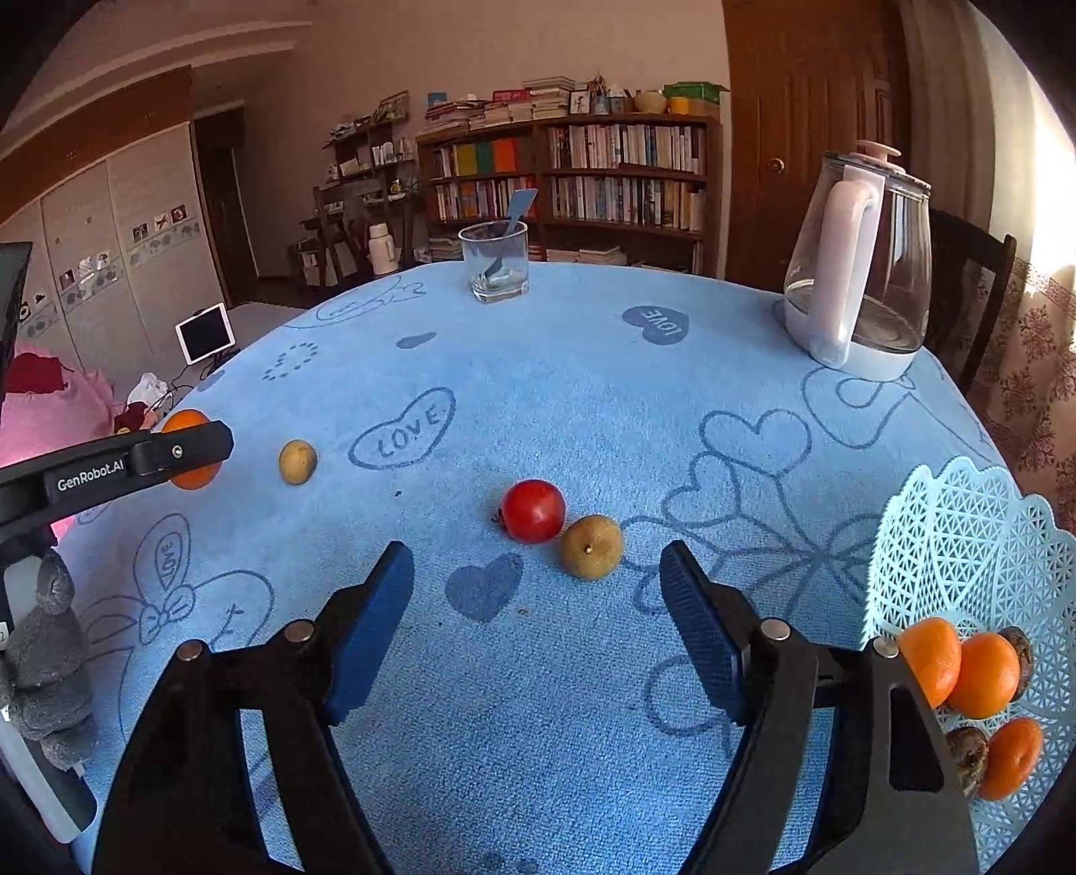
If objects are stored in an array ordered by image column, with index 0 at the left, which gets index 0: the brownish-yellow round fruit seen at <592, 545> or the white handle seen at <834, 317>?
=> The brownish-yellow round fruit
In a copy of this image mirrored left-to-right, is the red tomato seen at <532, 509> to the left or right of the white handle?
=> Right
